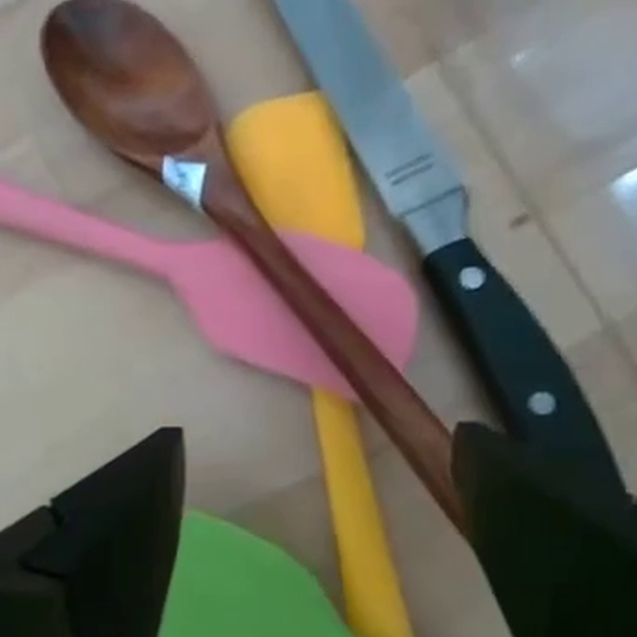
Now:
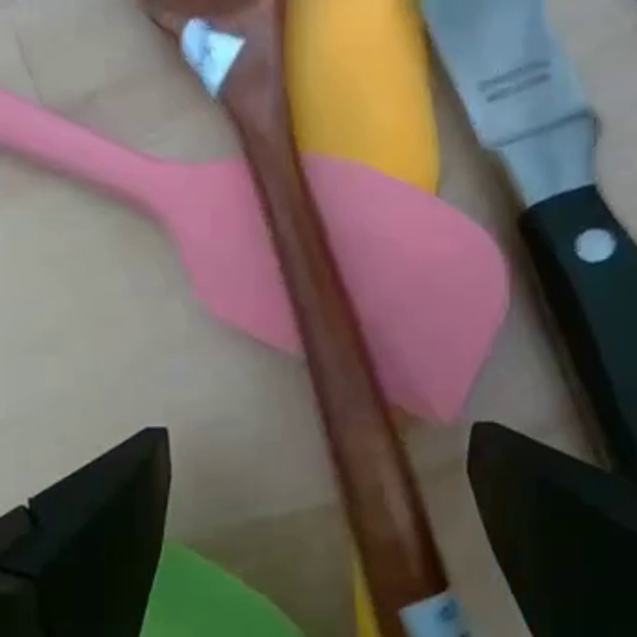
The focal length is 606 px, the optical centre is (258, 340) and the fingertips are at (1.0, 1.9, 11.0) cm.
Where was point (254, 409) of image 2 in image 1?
[250, 418]
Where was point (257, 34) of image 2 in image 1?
[214, 159]
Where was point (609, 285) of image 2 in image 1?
[485, 304]
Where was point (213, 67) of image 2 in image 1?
[189, 186]
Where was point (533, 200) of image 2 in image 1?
[429, 250]
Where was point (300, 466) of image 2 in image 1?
[288, 453]
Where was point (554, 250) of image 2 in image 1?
[447, 283]
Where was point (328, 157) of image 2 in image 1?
[290, 234]
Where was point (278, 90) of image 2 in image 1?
[242, 193]
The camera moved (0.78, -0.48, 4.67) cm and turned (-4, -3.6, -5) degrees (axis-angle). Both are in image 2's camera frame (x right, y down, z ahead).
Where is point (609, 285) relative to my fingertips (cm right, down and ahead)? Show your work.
Match in image 1: (485, 304)
Lens distortion: small
With the camera's turn undone = (485, 304) rotated by (4, 3.6, 5) degrees = (535, 282)
Shift in x = 535 - 609 = -74 px
Pixels from centre = 535 - 258 = 277 px
Depth = (focal length * move right - pixels from centre * move ahead) / shift = (606 * 0.78 - 277 * 4.67) / (-74) = (472.68 - 1293.59) / (-74) = -820.91 / (-74) = 11.1 cm
Right of the camera = (x - centre x) * depth / focal length = (609 - 258) * 11.1 / 606 = 6.4 cm
Down from the camera = (y - centre y) * depth / focal length = (285 - 340) * 11.1 / 606 = -1.0 cm
From the fingertips = (right, down, depth) - fingertips = (6.4, -1.0, 11.1) - (1.0, 1.9, 11.0) = (5.4, -2.9, 0.1) cm
Between the fingers? no
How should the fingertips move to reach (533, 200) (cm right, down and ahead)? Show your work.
Match in image 1: (429, 250)
Lens distortion: small
With the camera's turn undone = (429, 250) rotated by (4, 3.6, 5) degrees = (483, 221)
Shift in x = 483 - 533 = -50 px
Pixels from centre = 483 - 258 = 225 px
Depth = (focal length * move right - pixels from centre * move ahead) / shift = (606 * 0.78 - 225 * 4.67) / (-50) = (472.68 - 1050.75) / (-50) = -578.07 / (-50) = 11.6 cm
Right of the camera = (x - centre x) * depth / focal length = (533 - 258) * 11.6 / 606 = 5.3 cm
Down from the camera = (y - centre y) * depth / focal length = (200 - 340) * 11.6 / 606 = -2.7 cm
From the fingertips = (right, down, depth) - fingertips = (5.3, -2.7, 11.6) - (1.0, 1.9, 11.0) = (4.3, -4.6, 0.6) cm
Between the fingers? no
